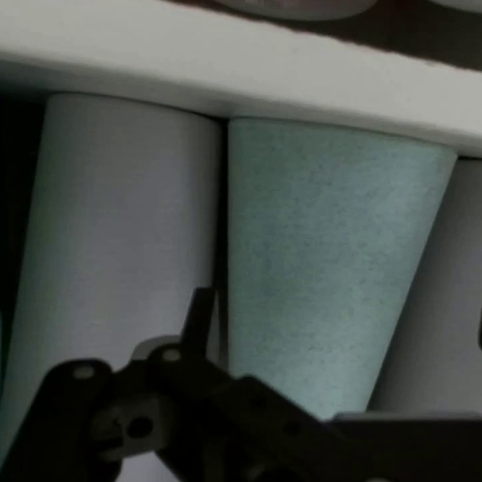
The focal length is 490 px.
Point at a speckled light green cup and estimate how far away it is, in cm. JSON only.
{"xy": [337, 188], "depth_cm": 15.7}
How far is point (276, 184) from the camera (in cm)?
16.5
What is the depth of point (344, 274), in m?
0.17
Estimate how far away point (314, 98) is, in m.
0.13
